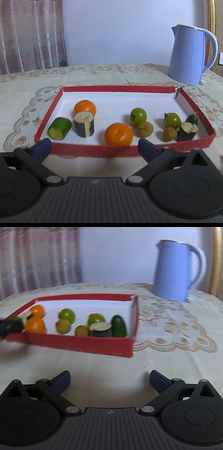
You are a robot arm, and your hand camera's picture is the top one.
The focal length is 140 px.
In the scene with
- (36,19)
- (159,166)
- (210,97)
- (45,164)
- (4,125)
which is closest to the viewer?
(159,166)

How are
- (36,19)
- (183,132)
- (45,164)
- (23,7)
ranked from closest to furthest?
(45,164) < (183,132) < (23,7) < (36,19)

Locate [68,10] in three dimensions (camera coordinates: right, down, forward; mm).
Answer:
(-364, -917, 983)

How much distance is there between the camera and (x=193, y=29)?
0.385 metres

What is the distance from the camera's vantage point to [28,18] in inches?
27.95

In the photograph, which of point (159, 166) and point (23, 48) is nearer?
point (159, 166)

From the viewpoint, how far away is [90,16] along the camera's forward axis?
98.4 cm

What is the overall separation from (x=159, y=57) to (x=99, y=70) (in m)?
0.734

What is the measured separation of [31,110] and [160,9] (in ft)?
3.620

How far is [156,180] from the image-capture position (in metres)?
0.060

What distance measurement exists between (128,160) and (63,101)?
0.730ft

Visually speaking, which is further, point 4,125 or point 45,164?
point 4,125

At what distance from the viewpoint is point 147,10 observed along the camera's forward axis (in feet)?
2.800

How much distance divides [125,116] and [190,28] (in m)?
0.426

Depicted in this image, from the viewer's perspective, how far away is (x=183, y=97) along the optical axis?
13.10 inches

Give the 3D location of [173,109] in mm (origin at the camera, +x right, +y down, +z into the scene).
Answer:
(157, -3, 326)

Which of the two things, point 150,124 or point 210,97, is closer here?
point 150,124

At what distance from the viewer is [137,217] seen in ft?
0.131

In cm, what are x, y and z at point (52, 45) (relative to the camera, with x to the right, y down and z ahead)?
(-52.0, -59.9, 107.5)

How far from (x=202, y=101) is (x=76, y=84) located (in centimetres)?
41.7

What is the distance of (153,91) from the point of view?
35.7 cm

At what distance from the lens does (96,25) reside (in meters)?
1.022

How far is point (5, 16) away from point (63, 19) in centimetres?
59.4
